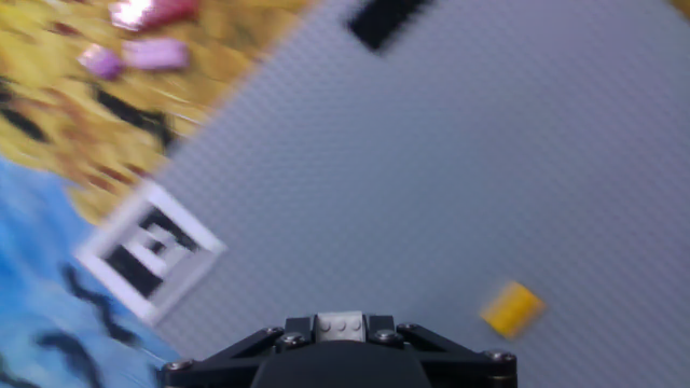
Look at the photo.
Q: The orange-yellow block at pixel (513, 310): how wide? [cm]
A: 3.3
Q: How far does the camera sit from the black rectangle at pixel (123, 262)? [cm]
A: 32.2
